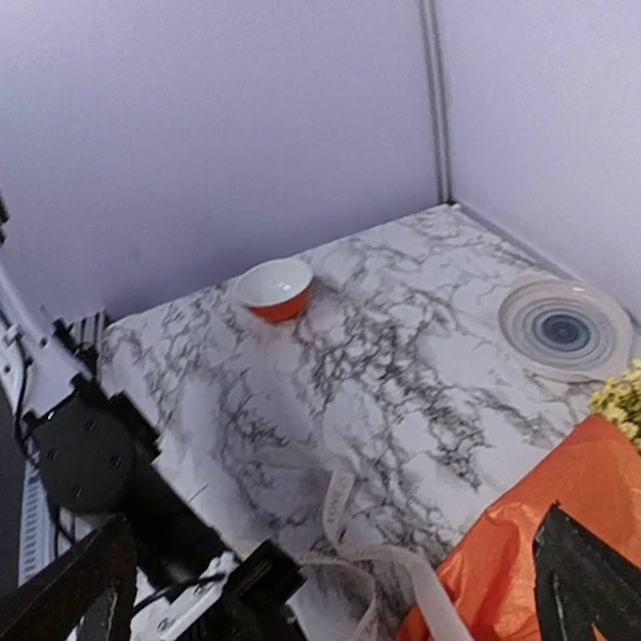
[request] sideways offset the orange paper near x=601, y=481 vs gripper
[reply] 22.9 centimeters to the right
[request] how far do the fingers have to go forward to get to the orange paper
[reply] approximately 17.1 centimeters
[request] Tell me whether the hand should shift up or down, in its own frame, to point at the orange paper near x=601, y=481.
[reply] down
